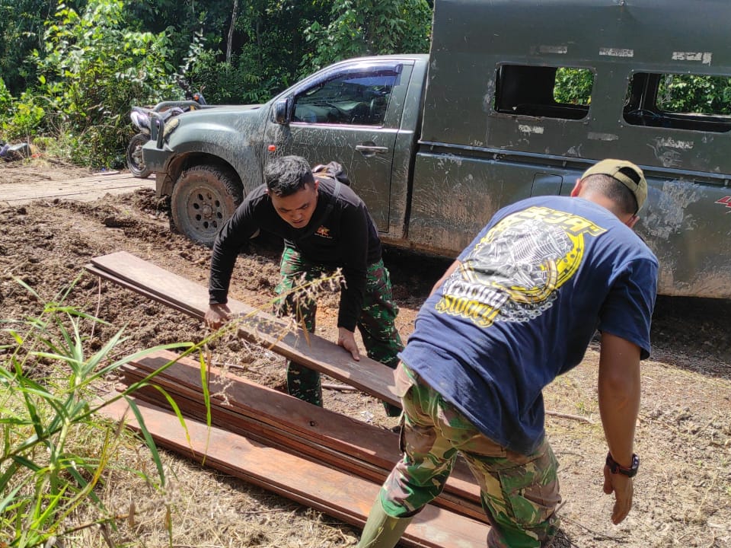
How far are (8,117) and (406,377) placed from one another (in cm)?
1215

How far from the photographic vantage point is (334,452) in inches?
121

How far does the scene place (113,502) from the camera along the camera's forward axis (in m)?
2.67

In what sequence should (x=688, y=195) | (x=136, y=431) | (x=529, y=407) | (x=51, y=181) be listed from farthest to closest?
1. (x=51, y=181)
2. (x=688, y=195)
3. (x=136, y=431)
4. (x=529, y=407)

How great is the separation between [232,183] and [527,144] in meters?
2.80

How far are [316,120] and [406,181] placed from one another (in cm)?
104

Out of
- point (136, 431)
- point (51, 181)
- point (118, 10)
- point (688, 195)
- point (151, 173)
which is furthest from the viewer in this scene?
point (118, 10)

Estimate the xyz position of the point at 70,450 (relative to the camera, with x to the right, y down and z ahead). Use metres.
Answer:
(-1.28, 0.77, 2.71)

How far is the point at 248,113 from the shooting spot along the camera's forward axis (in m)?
6.08

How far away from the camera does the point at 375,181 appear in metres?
5.56

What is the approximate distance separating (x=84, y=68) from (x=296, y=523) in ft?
33.0

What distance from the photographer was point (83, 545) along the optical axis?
7.51 ft

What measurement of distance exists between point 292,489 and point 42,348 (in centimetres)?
212

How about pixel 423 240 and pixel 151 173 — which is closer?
pixel 423 240

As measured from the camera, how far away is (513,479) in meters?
2.14

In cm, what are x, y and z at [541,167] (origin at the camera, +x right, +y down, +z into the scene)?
(138, -84, 511)

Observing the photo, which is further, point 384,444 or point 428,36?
point 428,36

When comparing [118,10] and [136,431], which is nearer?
[136,431]

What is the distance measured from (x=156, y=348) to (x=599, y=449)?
2.81 m

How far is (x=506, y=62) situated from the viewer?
16.5 feet

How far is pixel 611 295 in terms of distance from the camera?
197 centimetres

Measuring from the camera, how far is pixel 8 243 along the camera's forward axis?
5461mm

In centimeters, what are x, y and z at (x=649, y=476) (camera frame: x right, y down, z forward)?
(152, 108, 350)
